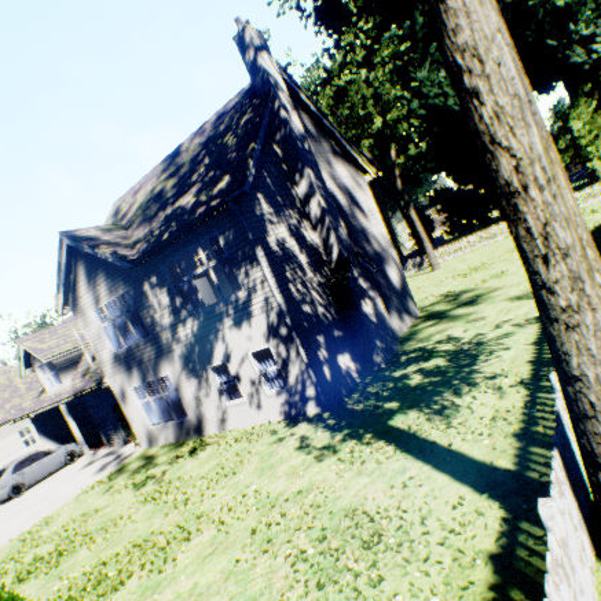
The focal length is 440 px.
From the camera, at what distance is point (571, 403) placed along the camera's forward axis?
427 centimetres

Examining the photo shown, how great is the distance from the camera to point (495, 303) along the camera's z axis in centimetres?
1773

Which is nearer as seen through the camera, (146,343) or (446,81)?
(146,343)

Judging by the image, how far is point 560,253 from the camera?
13.2 feet

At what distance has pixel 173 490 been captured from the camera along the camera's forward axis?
11.8 metres

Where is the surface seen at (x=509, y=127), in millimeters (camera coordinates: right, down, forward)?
(1744, -1431, 4060)

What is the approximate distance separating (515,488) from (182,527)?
6.91 meters

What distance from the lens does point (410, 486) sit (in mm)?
7412

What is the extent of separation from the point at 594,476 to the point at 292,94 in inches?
660

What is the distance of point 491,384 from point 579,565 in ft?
21.5

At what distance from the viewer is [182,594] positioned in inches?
268

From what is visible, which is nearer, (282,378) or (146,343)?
(282,378)

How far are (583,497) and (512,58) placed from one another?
184 inches

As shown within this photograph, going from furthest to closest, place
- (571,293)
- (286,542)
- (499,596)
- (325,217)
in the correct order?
1. (325,217)
2. (286,542)
3. (499,596)
4. (571,293)

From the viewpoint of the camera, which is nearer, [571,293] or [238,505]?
[571,293]

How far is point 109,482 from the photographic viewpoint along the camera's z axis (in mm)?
15581

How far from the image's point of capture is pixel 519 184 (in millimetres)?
4078

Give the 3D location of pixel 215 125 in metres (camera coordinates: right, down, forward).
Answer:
(-3.36, -6.60, 17.61)

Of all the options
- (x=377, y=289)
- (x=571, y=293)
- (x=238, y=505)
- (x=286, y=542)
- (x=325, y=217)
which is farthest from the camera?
(x=377, y=289)

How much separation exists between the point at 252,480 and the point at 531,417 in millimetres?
6243

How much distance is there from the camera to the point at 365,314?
1568cm

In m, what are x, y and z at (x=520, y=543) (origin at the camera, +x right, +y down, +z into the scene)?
(2.66, 2.97, 5.24)

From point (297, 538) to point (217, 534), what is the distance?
85.4 inches
